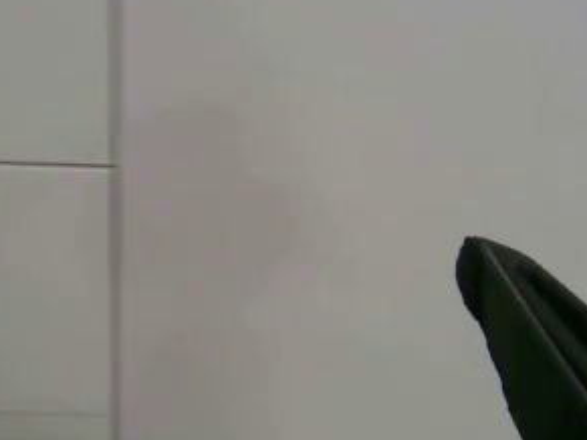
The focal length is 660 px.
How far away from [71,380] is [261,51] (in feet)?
1.013

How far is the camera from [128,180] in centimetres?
40.9

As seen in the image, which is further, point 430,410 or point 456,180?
point 430,410

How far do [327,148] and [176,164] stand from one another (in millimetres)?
95

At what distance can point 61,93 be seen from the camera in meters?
0.363

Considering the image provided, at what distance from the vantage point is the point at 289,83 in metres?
0.391

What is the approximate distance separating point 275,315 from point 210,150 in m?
0.161

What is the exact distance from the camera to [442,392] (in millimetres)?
618

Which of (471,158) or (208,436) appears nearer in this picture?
(471,158)

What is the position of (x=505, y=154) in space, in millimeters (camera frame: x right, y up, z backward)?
(132, 41, -462)

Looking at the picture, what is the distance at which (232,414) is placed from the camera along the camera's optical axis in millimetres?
582

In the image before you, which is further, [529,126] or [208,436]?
[208,436]

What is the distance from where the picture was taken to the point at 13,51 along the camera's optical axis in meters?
0.343

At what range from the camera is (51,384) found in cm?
51.2

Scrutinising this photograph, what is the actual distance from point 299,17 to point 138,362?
0.295 m

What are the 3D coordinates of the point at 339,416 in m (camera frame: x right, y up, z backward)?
(0.041, -0.181, -0.614)

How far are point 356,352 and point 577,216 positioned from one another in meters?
0.190

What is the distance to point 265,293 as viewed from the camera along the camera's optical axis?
0.497 m

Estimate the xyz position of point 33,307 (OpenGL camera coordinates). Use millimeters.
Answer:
(-190, -64, -456)

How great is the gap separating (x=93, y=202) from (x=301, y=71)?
0.497 ft

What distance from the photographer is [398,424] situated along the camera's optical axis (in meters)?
0.637
